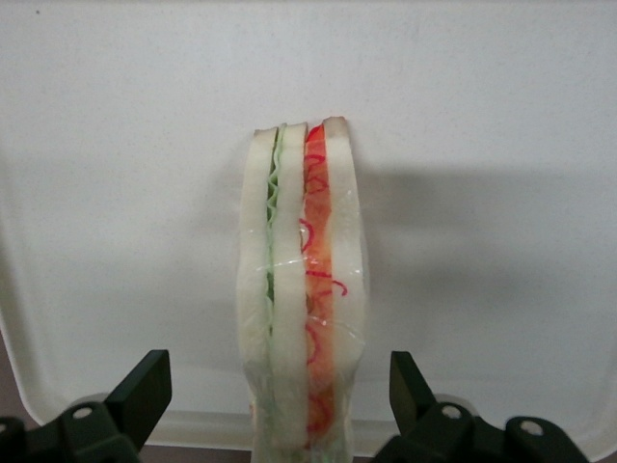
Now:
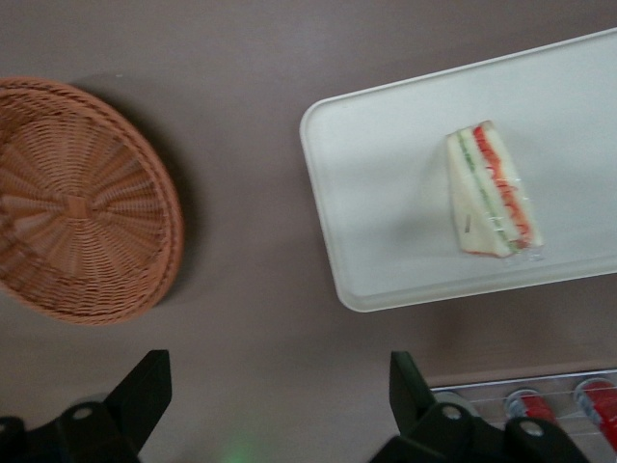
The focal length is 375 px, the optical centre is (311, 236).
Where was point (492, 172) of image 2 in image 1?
[306, 235]
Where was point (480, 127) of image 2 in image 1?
[322, 128]
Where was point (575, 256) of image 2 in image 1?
hidden
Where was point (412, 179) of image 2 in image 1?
[180, 208]
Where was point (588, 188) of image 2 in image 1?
[519, 304]
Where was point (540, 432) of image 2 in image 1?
on the gripper
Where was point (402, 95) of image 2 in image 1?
[166, 14]
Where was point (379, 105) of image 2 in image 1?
[115, 26]
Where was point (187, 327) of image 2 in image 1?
out of view
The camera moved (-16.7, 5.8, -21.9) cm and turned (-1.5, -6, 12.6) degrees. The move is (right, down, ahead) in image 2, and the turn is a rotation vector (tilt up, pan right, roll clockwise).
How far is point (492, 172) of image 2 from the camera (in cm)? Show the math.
Same point in image 1: (306, 235)
Lens distortion: small
Without the rotation = (306, 235) rotated by (1.5, 6, -12.6) degrees = (344, 222)
Shift in x = 344 - 492 = -148 px
Pixels from centre = 344 - 311 = 33 px
Depth = (focal length * move right - pixels from centre * move ahead) / shift = (375 * (-16.7) - 33 * (-21.9)) / (-148) = (-6262.5 - (-722.7)) / (-148) = -5539.8 / (-148) = 37.4 cm
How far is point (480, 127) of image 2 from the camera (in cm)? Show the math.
Same point in image 1: (322, 128)
Lens distortion: small
Without the rotation = (322, 128) rotated by (1.5, 6, -12.6) degrees = (336, 113)
Shift in x = 336 - 480 = -144 px
Pixels from centre = 336 - 311 = 25 px
Depth = (focal length * move right - pixels from centre * move ahead) / shift = (375 * (-16.7) - 25 * (-21.9)) / (-144) = (-6262.5 - (-547.5)) / (-144) = -5715 / (-144) = 39.7 cm
